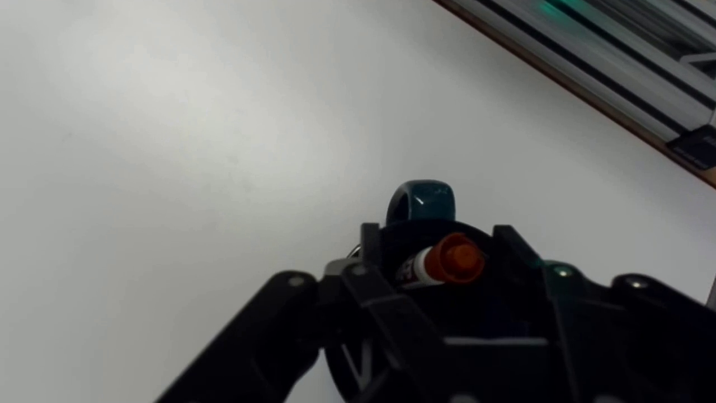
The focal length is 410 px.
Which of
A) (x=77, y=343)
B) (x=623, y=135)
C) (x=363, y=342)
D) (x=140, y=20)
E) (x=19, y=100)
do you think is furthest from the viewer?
(x=623, y=135)

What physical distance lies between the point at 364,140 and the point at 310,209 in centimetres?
6.7

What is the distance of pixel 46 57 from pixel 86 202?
113 mm

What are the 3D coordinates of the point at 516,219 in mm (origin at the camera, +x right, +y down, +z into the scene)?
(115, 12, 305)

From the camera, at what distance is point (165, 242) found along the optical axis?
0.875ft

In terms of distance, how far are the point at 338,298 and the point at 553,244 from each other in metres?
0.238

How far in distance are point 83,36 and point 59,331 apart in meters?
0.204

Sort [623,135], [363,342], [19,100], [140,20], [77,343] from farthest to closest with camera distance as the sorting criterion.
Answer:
[623,135], [140,20], [19,100], [77,343], [363,342]

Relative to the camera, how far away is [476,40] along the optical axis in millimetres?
344

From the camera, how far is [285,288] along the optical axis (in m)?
0.114

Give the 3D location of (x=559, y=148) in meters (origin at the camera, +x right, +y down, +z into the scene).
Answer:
(0.158, -0.044, 0.326)

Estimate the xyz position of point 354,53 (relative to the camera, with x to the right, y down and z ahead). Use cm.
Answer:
(-0.5, -11.8, 32.5)

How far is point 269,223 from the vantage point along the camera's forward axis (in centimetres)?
27.9

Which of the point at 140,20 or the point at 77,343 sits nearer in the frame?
the point at 77,343

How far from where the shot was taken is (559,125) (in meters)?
0.332

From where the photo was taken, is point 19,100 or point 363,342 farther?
point 19,100

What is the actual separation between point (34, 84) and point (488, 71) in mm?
334

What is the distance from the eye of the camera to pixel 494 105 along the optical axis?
0.329 meters

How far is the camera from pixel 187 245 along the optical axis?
268mm

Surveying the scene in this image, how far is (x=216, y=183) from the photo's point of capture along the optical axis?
281 millimetres

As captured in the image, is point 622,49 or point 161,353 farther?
point 622,49

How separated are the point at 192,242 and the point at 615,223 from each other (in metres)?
0.310

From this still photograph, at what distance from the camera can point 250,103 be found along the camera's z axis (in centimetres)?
30.1
